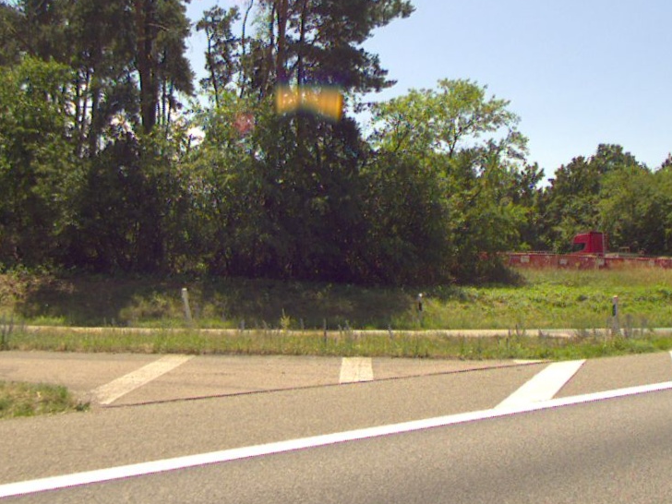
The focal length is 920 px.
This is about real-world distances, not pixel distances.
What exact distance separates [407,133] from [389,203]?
2793mm

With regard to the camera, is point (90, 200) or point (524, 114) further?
point (524, 114)

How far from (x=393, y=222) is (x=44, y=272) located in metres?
14.5

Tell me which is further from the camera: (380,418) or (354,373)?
(354,373)

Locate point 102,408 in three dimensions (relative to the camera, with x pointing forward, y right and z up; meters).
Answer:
(9.43, -2.47, -1.59)

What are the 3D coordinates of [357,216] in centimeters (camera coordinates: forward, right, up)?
(3420, 73, 125)

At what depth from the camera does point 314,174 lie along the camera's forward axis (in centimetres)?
3487

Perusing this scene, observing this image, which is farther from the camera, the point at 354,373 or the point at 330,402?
the point at 354,373

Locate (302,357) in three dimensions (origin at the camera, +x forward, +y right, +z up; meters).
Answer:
(15.05, -0.58, -1.67)

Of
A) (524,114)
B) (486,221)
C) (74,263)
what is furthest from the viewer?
(486,221)

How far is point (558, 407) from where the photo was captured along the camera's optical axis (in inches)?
407

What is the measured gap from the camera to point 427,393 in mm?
11254

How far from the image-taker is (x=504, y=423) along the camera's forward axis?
913 centimetres

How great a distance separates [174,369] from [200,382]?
146 cm

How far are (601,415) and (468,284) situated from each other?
85.4 feet

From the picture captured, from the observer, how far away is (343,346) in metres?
16.4

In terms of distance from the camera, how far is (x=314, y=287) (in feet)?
107

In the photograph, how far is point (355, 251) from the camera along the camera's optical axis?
35.9 meters

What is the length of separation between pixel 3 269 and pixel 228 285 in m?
8.19

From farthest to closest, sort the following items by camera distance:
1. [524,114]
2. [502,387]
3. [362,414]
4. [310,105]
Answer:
[524,114] > [310,105] > [502,387] > [362,414]

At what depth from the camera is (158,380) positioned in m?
11.5

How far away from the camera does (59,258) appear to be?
33.3 metres

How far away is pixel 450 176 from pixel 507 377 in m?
26.3
